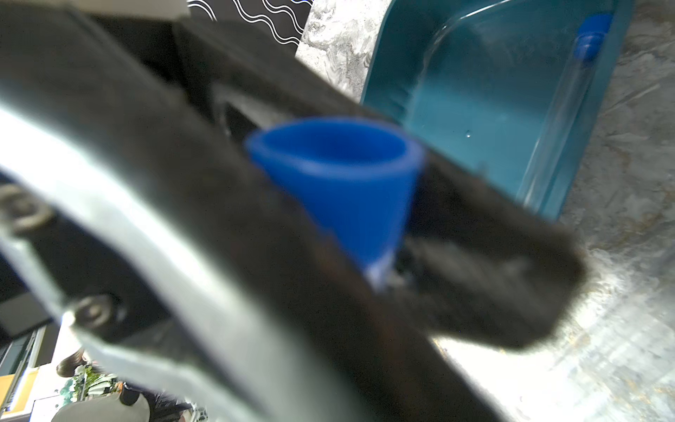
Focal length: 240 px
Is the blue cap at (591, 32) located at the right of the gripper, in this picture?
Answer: yep
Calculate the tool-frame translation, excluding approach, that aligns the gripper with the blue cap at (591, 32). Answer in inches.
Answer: Right 6.9 in / up 4.5 in.
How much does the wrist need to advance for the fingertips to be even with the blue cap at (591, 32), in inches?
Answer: About 5.0 in.
